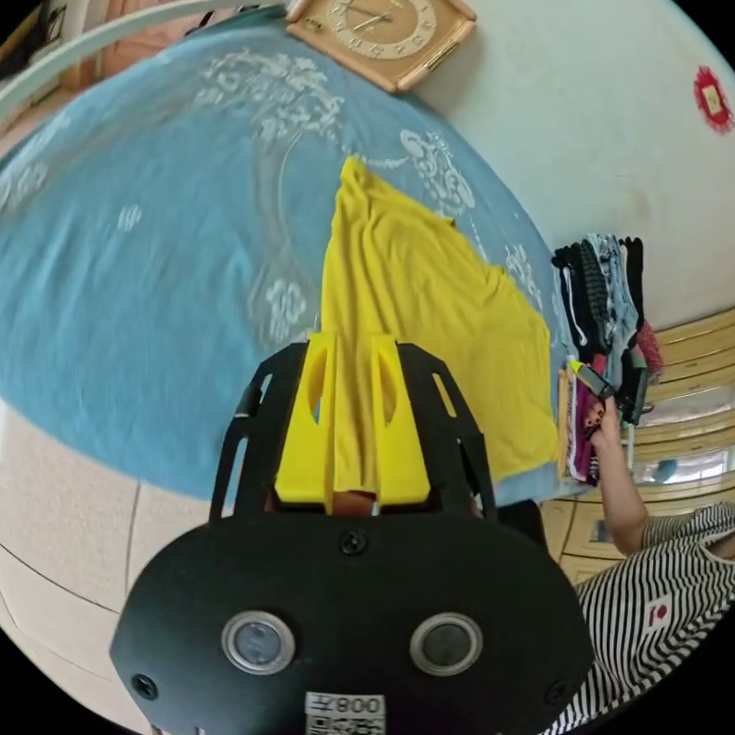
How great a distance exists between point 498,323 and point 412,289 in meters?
0.27

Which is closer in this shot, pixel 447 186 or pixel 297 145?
pixel 297 145

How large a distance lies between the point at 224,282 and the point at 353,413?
18.4cm

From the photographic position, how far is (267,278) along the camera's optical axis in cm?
24.3

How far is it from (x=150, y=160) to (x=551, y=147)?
44.20 inches

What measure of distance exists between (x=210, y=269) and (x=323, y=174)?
0.22 m

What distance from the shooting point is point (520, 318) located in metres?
0.59

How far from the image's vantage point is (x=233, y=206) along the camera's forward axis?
0.740ft

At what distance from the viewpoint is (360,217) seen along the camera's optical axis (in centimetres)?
31.9

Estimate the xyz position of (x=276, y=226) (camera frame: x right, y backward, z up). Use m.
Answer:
(-0.102, -0.255, 0.158)

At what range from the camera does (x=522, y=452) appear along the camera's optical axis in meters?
0.51

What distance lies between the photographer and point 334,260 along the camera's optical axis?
28.3cm

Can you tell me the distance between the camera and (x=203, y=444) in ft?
0.64

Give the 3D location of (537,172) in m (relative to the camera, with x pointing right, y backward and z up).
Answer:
(0.656, -0.682, 0.705)

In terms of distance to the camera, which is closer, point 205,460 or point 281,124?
point 205,460

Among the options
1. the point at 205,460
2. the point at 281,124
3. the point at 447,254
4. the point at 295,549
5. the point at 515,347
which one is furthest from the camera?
the point at 515,347

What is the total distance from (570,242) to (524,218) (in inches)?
13.44

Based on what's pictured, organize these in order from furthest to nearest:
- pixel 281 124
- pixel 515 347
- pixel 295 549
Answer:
pixel 515 347 > pixel 281 124 > pixel 295 549

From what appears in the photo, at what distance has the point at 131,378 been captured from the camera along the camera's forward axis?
0.526ft

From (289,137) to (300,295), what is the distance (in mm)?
258

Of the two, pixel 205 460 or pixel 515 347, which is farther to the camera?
pixel 515 347

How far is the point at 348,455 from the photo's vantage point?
256 millimetres

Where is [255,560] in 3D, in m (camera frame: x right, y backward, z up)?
(-0.023, -0.044, -0.042)
